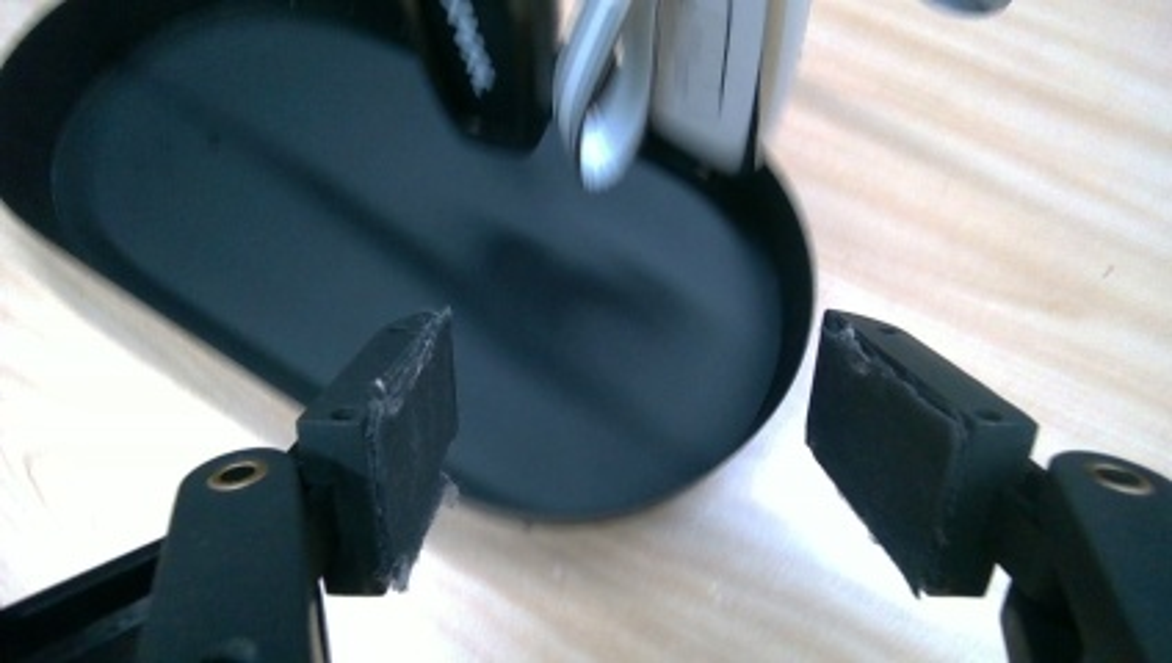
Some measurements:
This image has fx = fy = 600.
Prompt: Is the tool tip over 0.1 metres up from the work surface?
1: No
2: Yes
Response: 1

